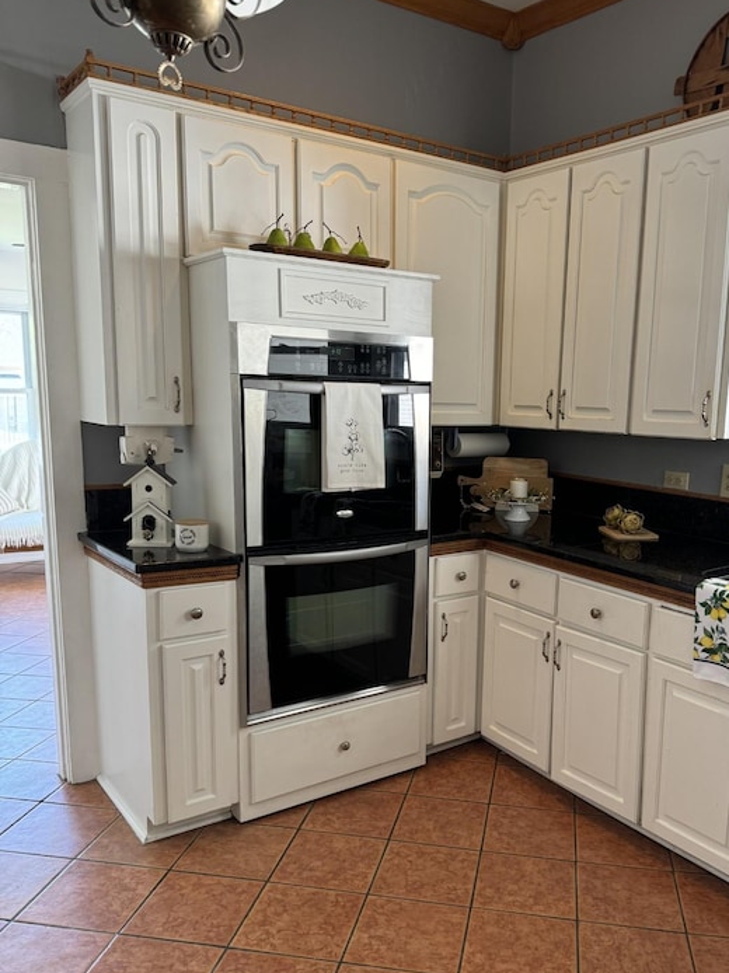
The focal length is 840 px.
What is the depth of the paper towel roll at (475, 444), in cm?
371.9
